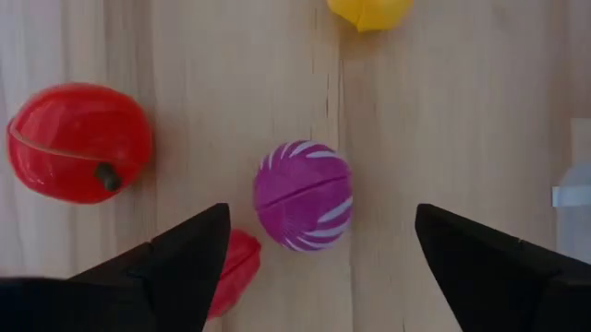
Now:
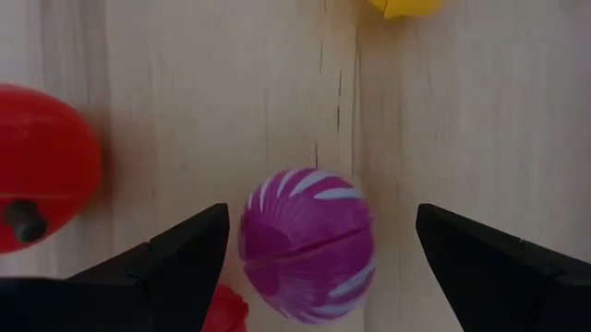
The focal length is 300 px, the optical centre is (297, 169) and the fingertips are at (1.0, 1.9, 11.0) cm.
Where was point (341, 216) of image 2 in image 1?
[324, 168]
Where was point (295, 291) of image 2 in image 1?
[292, 223]
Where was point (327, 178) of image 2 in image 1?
[316, 145]
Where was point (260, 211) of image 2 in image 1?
[269, 169]
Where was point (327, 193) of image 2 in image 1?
[315, 153]
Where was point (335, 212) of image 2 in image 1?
[320, 166]
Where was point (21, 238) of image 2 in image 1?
[108, 187]
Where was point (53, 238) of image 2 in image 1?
[113, 203]
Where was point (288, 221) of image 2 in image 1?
[287, 174]
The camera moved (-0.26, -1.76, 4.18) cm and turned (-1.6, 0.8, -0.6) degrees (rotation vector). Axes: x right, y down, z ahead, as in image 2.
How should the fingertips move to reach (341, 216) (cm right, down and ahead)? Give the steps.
Same point in image 1: (324, 168)
Lens distortion: small
With the camera's turn undone = (324, 168) rotated by (1.6, -0.8, 0.6) degrees = (320, 160)
Parallax in y = 160 − 216 = -56 px
Pixels from centre = 160 − 169 = -9 px
Depth = (focal length × move down − pixels from centre × move ahead) / parallax = (300 × (-1.76) − (-9) × 4.18) / (-56) = (-528 − (-37.62)) / (-56) = -490.38 / (-56) = 8.8 cm
Right of the camera = (x − centre x) × depth / focal length = (341 − 297) × 8.8 / 300 = 1.3 cm
Down from the camera = (y − centre y) × depth / focal length = (216 − 169) × 8.8 / 300 = 1.4 cm
Offset = (right, down, depth) − fingertips = (1.3, 1.4, 8.8) − (1.0, 1.9, 11.0) = (0.3, -0.5, -2.2) cm
If I closed now, would that point be between the fingertips? maybe
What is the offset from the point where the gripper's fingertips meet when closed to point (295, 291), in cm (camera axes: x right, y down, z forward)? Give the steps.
Same point in image 1: (292, 223)
Lens distortion: small
With the camera's turn undone = (292, 223) rotated by (1.6, -0.8, 0.6) degrees = (287, 214)
Parallax in y = 214 − 291 = -77 px
Pixels from centre = 214 − 169 = 45 px
Depth = (focal length × move down − pixels from centre × move ahead) / parallax = (300 × (-1.76) − 45 × 4.18) / (-77) = (-528 − 188.1) / (-77) = -716.1 / (-77) = 9.3 cm
Right of the camera = (x − centre x) × depth / focal length = (295 − 297) × 9.3 / 300 = -0.1 cm
Down from the camera = (y − centre y) × depth / focal length = (291 − 169) × 9.3 / 300 = 3.8 cm
Offset = (right, down, depth) − fingertips = (-0.1, 3.8, 9.3) − (1.0, 1.9, 11.0) = (-1.1, 1.9, -1.7) cm
If I closed now, would that point be between the fingertips? maybe
